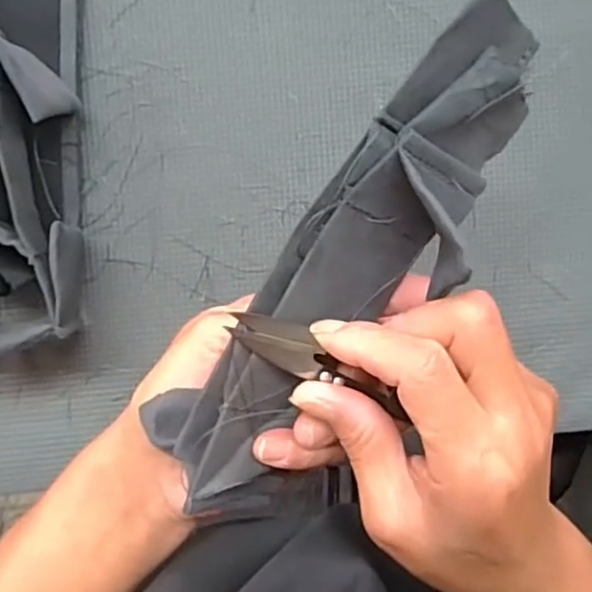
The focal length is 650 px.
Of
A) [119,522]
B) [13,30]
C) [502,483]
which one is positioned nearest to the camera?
[502,483]

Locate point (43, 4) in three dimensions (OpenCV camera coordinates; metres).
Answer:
(-0.125, -0.146, 0.322)

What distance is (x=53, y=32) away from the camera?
1.059 ft

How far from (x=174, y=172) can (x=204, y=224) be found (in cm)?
3.2

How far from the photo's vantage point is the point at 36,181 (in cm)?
33.2

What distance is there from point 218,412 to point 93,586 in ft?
0.32

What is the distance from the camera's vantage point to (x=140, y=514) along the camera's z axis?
0.26 metres

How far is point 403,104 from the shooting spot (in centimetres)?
19.4

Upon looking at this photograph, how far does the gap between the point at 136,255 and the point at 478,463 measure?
0.23 m

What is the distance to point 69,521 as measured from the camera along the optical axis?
26.3cm

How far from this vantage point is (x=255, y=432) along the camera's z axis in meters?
0.23

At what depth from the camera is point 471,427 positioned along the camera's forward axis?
189mm

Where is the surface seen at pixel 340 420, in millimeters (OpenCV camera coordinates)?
(16, 40, 217)

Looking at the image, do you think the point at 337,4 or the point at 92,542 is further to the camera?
the point at 337,4

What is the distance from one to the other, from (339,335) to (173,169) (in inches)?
7.08

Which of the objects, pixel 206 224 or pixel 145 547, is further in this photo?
pixel 206 224

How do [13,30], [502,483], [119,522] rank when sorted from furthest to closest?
[13,30] > [119,522] > [502,483]

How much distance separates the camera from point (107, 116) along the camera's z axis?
0.34 metres

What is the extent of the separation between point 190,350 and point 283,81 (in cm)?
17.0

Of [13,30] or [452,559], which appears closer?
[452,559]

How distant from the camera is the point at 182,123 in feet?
1.13

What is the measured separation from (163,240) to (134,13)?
11.9 cm

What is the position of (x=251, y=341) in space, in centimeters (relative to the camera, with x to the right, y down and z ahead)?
(-1.4, 1.4, 21.7)
